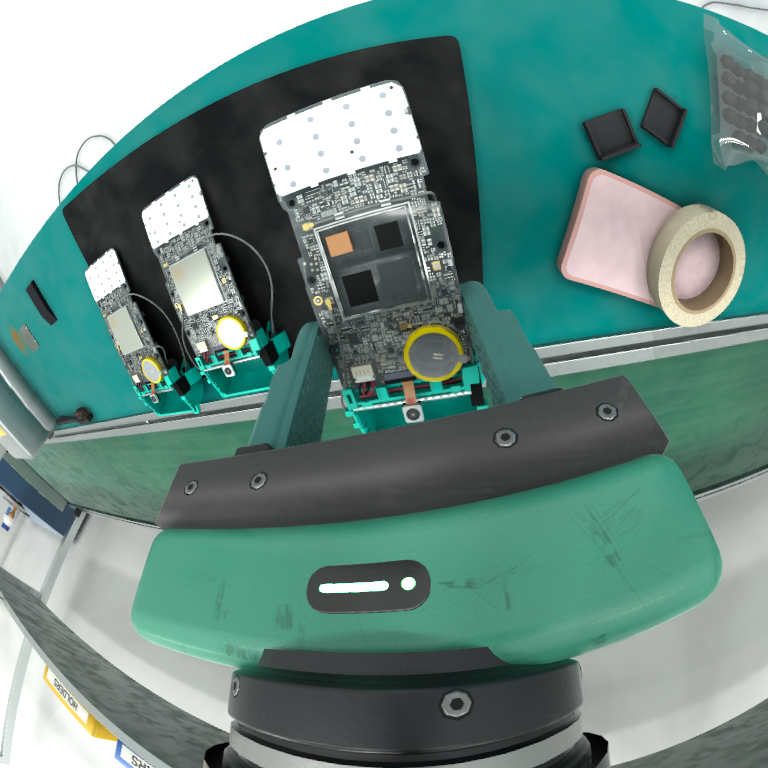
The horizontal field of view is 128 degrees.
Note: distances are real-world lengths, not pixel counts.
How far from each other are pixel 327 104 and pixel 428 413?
15.4 centimetres

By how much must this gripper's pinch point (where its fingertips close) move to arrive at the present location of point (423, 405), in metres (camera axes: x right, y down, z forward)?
(0.017, 0.040, 0.036)

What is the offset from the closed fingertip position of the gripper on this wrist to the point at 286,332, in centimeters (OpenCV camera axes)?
(-7.6, -1.0, 9.4)

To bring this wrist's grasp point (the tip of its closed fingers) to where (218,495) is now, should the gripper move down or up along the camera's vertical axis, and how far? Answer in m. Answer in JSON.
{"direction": "down", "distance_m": 0.053}

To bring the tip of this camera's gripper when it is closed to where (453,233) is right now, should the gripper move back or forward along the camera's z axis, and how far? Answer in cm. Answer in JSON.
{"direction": "forward", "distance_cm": 3.5}

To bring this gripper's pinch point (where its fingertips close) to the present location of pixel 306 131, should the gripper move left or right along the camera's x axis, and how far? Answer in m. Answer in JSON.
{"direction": "left", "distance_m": 0.033}

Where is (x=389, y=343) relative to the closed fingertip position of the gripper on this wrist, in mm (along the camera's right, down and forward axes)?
(-2, 11, -7)

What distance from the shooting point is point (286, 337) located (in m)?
0.243

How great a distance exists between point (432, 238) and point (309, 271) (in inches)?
1.99

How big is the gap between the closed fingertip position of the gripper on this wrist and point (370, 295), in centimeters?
2.1

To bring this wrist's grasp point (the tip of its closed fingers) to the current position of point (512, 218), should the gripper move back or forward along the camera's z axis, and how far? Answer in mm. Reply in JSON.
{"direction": "forward", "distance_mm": 25}

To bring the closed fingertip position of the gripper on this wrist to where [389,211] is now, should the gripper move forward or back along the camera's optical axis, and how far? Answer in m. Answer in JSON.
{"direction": "back", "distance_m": 0.034}

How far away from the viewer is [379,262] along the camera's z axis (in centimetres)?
12.6

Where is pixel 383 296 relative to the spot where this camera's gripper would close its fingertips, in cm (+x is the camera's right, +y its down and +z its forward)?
(-0.4, -0.6, -1.7)

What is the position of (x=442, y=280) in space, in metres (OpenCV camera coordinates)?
(0.022, -0.040, 0.126)

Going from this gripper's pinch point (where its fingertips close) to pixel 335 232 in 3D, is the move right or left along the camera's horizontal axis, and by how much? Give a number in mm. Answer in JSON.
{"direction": "left", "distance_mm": 23}

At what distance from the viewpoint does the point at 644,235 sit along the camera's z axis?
0.156 meters

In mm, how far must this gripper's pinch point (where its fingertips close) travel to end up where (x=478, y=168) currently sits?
102

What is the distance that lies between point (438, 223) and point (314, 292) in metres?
0.057

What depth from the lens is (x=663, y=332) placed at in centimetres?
20.2
